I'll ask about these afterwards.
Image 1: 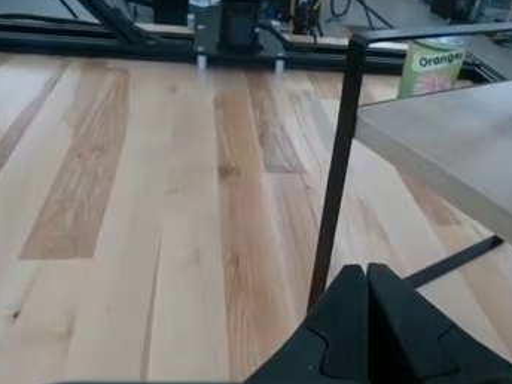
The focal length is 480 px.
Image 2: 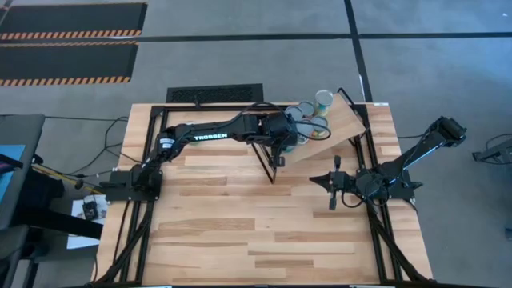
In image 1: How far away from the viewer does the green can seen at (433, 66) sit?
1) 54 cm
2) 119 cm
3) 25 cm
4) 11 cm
1) 54 cm
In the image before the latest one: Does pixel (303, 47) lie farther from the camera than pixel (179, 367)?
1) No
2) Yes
2) Yes
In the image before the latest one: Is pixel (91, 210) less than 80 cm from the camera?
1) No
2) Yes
2) Yes
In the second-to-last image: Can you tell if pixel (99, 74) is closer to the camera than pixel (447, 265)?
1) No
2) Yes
1) No
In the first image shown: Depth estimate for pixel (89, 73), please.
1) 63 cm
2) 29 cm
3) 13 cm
1) 63 cm
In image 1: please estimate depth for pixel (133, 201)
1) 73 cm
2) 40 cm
2) 40 cm
